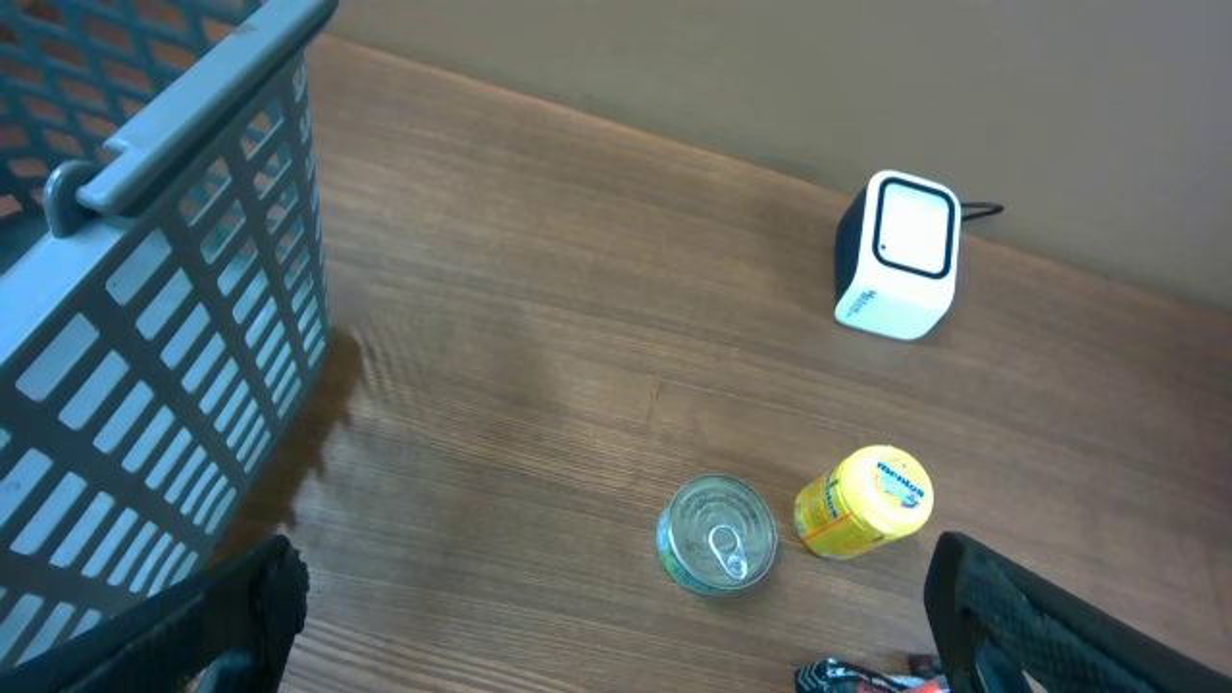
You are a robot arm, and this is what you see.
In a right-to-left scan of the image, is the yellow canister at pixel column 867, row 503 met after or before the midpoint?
before
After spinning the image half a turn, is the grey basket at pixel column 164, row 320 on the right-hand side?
yes
